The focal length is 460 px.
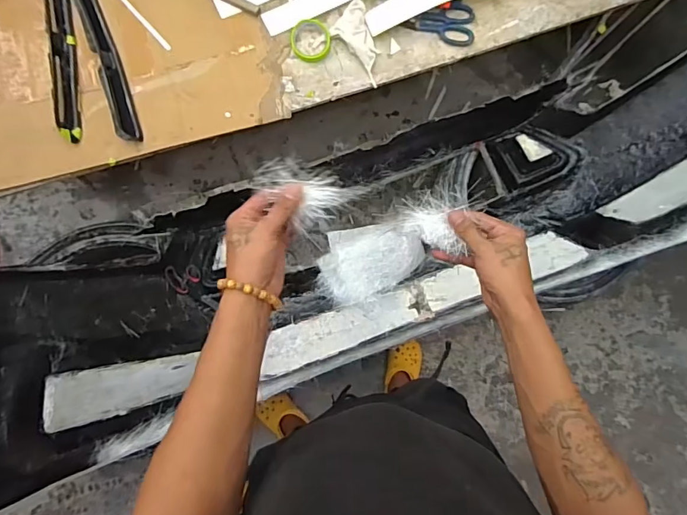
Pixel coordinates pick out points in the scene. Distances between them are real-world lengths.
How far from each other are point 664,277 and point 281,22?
4.768ft

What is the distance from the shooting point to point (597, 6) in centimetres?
104.5

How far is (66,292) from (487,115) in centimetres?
111.8

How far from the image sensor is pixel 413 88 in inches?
62.89

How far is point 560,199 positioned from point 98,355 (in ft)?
3.986

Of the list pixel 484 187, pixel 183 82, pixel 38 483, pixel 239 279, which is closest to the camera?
pixel 239 279

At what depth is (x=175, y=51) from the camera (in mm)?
1034

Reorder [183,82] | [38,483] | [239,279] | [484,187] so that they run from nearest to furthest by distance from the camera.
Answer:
[239,279], [38,483], [183,82], [484,187]

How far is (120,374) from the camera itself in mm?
993

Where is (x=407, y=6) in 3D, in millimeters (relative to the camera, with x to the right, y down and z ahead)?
(147, -572, 1035)

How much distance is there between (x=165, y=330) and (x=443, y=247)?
32.50 inches

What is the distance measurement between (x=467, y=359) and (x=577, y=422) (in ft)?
3.500

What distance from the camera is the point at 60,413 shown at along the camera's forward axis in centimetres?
89.7

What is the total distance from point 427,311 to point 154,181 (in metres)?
0.989

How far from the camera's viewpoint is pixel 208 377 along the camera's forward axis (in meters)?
0.434

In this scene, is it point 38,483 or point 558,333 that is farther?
point 558,333

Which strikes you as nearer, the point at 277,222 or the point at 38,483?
the point at 277,222

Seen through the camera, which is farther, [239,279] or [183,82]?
[183,82]

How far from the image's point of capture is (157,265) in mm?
1129

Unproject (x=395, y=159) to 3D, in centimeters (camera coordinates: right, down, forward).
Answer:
(15.1, -27.9, 129.2)

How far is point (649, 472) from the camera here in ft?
4.721

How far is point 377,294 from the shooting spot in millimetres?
1189

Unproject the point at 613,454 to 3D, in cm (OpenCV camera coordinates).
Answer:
(25.3, 18.5, 41.1)
